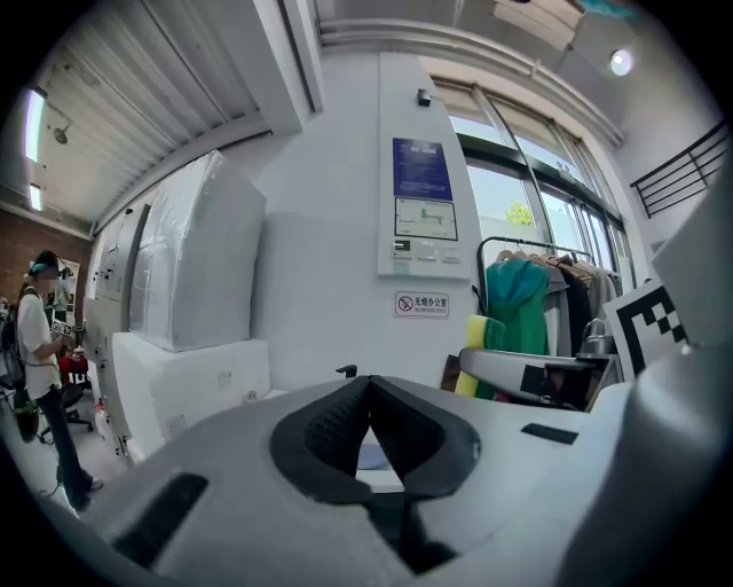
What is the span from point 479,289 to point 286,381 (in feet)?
3.158

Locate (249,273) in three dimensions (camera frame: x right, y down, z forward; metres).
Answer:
(-0.505, -0.078, 0.666)

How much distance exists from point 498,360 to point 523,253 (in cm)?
90.5

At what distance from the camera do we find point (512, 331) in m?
0.624

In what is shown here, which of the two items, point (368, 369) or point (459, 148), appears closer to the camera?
point (368, 369)

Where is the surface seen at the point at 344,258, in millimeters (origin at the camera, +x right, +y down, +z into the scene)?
(-99, -151, 778)

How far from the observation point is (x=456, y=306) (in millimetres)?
730

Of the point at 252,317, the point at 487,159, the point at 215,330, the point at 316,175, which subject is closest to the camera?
the point at 215,330

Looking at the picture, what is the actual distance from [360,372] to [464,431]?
72.4 centimetres

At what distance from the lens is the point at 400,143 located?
823 millimetres

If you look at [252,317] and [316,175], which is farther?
[316,175]

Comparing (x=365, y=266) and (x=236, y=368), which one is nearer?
(x=236, y=368)

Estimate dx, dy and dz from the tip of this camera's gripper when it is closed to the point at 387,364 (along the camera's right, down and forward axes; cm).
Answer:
(8.6, 25.8, 59.8)

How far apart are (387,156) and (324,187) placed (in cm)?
39.1

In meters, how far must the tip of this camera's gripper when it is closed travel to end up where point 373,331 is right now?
0.633

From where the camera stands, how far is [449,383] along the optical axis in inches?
25.30

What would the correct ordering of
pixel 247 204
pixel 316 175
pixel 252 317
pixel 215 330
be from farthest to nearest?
pixel 316 175 > pixel 252 317 > pixel 247 204 > pixel 215 330

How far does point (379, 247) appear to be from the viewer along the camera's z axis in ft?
2.426

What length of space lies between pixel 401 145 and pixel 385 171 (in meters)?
0.250

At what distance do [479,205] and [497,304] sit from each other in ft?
2.990

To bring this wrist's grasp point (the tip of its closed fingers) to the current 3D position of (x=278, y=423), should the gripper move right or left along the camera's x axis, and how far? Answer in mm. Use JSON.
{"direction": "left", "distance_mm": 41}

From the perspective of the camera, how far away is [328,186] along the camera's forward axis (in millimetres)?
834

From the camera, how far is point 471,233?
73.5cm

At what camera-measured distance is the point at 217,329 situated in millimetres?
487

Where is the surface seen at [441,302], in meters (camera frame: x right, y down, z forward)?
(0.338, 0.047, 0.737)

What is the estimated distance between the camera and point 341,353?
2.353ft

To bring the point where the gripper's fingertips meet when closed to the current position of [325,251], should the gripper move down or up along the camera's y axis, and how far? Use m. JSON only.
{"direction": "up", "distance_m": 0.240}
